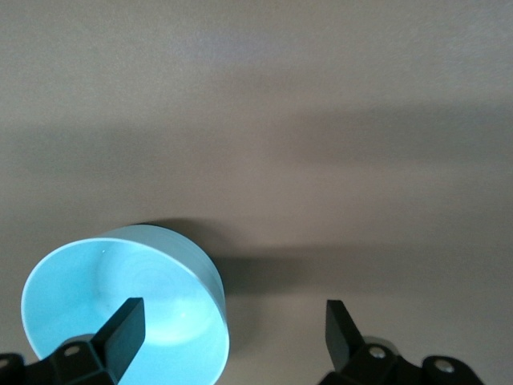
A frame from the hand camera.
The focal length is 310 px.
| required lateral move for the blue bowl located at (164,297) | left |
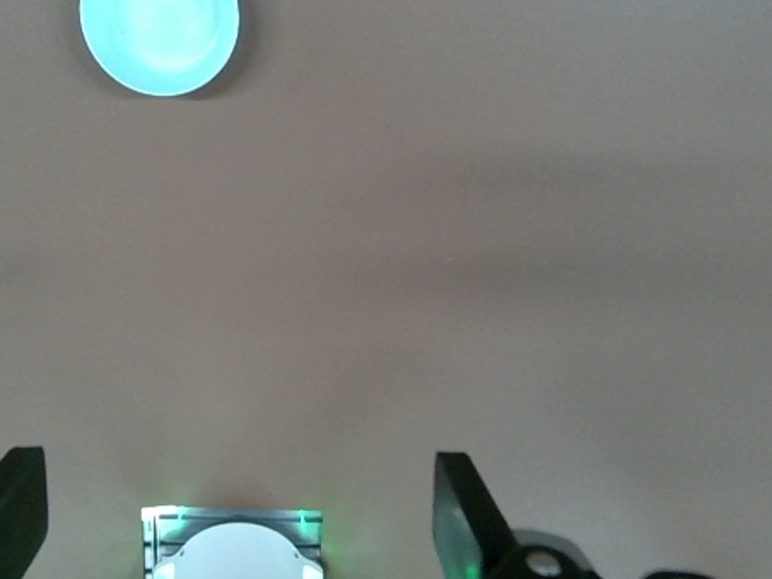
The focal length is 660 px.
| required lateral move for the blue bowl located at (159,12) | left |
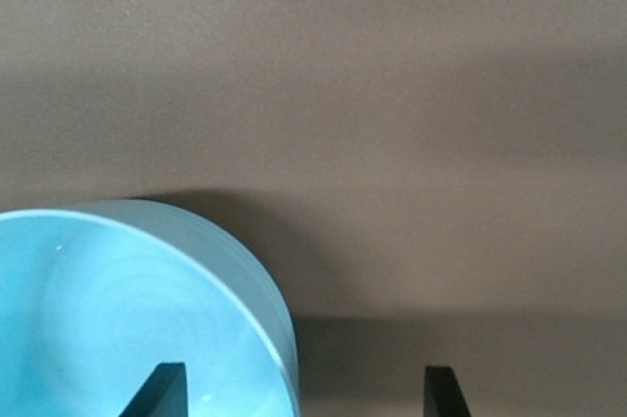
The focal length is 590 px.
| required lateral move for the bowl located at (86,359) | left |
